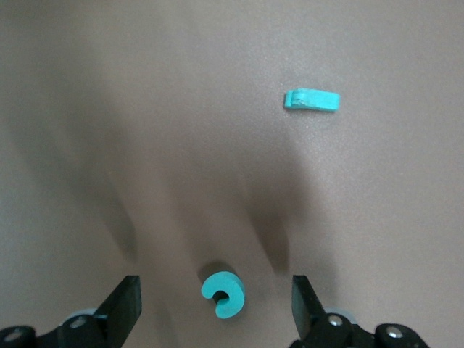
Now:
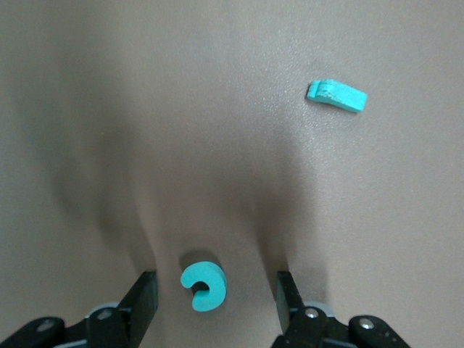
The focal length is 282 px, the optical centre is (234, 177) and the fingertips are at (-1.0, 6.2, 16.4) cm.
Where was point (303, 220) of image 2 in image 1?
[304, 217]
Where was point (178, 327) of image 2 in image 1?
[206, 336]
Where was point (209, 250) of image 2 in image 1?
[222, 260]
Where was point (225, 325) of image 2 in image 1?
[251, 326]
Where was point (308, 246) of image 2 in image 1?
[314, 242]
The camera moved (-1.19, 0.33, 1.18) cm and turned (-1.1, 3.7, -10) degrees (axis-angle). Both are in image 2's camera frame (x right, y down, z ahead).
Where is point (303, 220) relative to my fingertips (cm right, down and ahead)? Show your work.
In image 1: (304, 217)
Lens distortion: small
With the camera's turn undone = (304, 217) rotated by (1.1, -3.7, 10) degrees = (277, 221)
Parallax in x = 277 - 303 = -26 px
Pixels from centre = 277 - 234 = 43 px
Depth = (focal length * move right - pixels from centre * move ahead) / parallax = (282 * (-1.19) - 43 * 1.18) / (-26) = (-335.58 - 50.74) / (-26) = -386.32 / (-26) = 14.9 cm
Right of the camera = (x - centre x) * depth / focal length = (303 - 234) * 14.9 / 282 = 3.6 cm
Down from the camera = (y - centre y) * depth / focal length = (220 - 177) * 14.9 / 282 = 2.3 cm
Offset = (right, down, depth) - fingertips = (3.6, 2.3, 14.9) - (-1.0, 6.2, 16.4) = (4.6, -3.9, -1.5) cm
Would closing now pinch that exact spot? no
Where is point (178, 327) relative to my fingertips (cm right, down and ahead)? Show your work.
In image 1: (206, 336)
Lens distortion: small
With the camera's turn undone = (206, 336) rotated by (1.1, -3.7, 10) degrees = (161, 322)
Parallax in x = 161 - 178 = -17 px
Pixels from centre = 161 - 234 = -73 px
Depth = (focal length * move right - pixels from centre * move ahead) / parallax = (282 * (-1.19) - (-73) * 1.18) / (-17) = (-335.58 - (-86.14)) / (-17) = -249.44 / (-17) = 14.7 cm
Right of the camera = (x - centre x) * depth / focal length = (178 - 234) * 14.7 / 282 = -2.9 cm
Down from the camera = (y - centre y) * depth / focal length = (327 - 177) * 14.7 / 282 = 7.8 cm
Offset = (right, down, depth) - fingertips = (-2.9, 7.8, 14.7) - (-1.0, 6.2, 16.4) = (-1.9, 1.6, -1.7) cm
Would closing now pinch that exact spot? maybe
